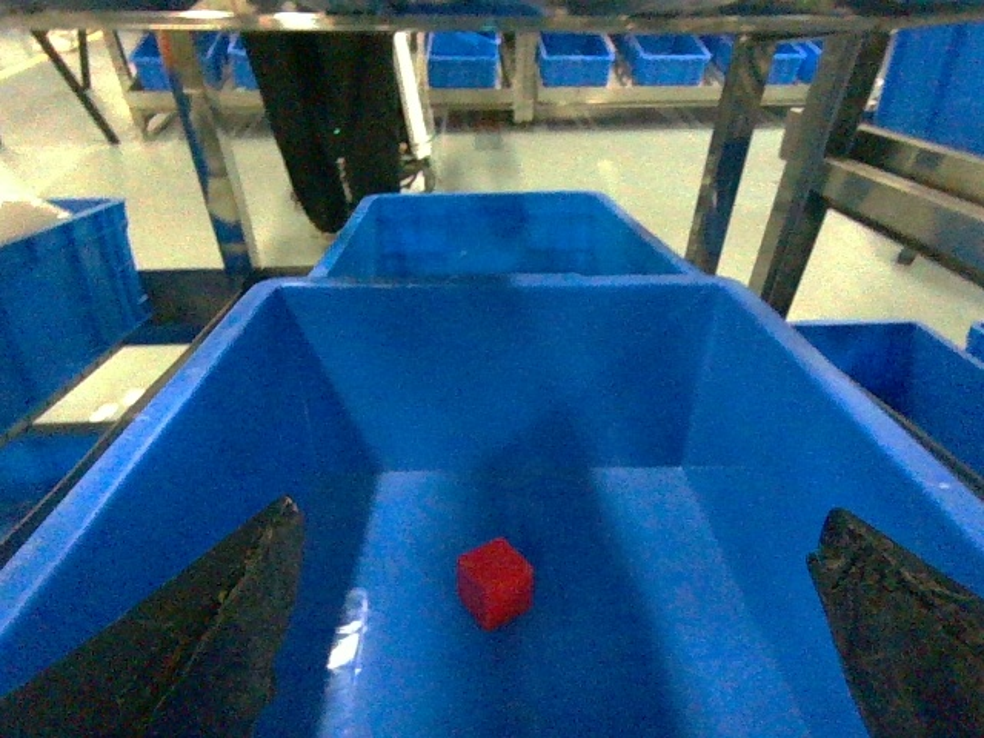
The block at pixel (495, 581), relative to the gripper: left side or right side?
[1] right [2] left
2
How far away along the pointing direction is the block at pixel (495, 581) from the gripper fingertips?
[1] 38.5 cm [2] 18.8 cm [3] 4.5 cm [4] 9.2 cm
2
